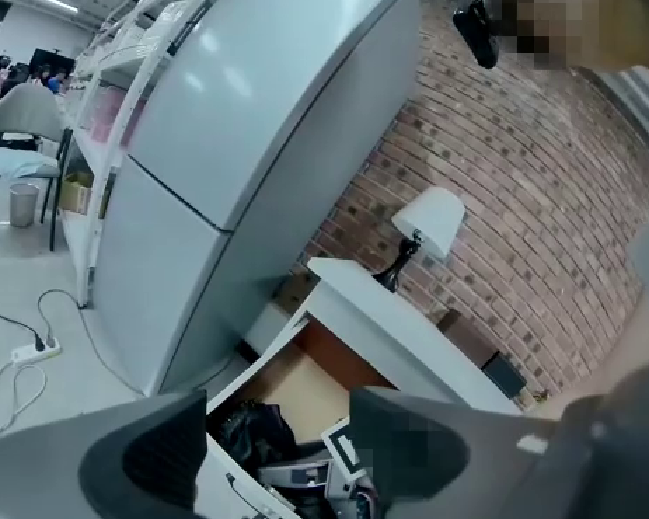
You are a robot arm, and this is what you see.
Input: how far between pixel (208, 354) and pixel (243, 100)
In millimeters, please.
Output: ~799 millimeters
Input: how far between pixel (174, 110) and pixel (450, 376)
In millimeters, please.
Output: ~797 millimeters
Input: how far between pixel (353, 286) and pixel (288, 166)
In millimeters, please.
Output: ~280 millimeters
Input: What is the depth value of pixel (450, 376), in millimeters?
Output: ~296 millimeters
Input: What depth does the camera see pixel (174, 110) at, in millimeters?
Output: ~391 millimeters
